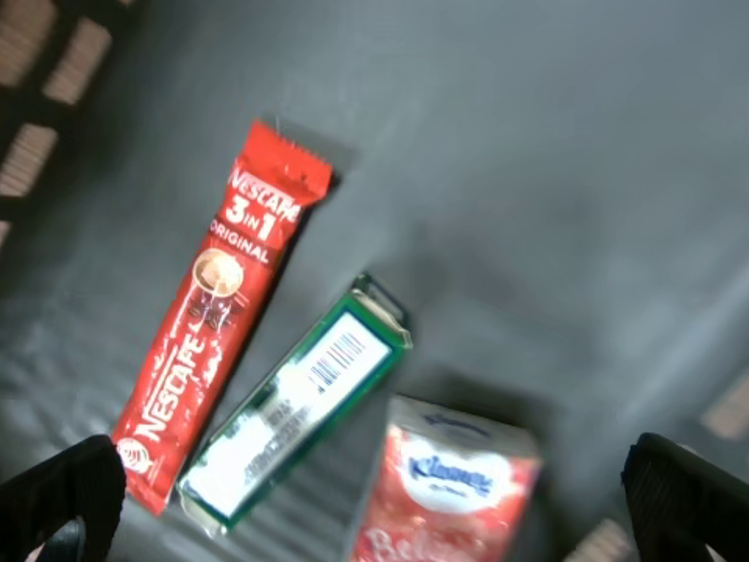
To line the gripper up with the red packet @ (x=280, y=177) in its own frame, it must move 2.8cm up.
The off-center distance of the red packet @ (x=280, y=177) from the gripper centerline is 3.3cm to the left.
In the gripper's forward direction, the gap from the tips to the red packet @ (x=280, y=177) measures 10.2cm.
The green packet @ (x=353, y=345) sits 6.9cm from the gripper's fingertips.
